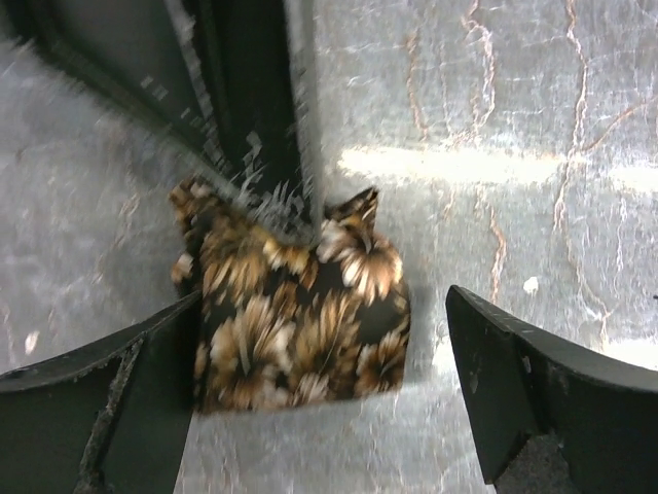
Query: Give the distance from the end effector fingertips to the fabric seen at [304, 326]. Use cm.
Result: 3.5 centimeters
